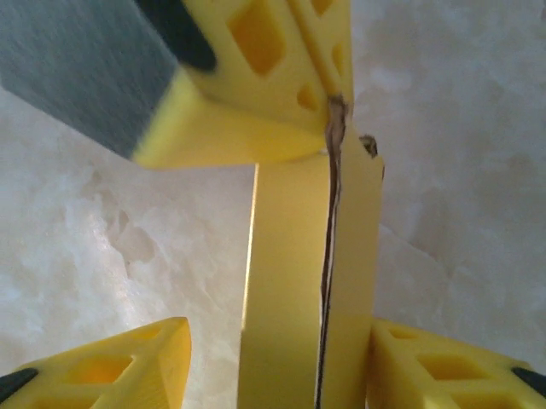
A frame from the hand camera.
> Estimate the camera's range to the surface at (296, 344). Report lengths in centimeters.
7.6 centimetres
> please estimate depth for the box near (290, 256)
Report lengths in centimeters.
7.8 centimetres
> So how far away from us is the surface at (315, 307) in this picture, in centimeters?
7.4 centimetres
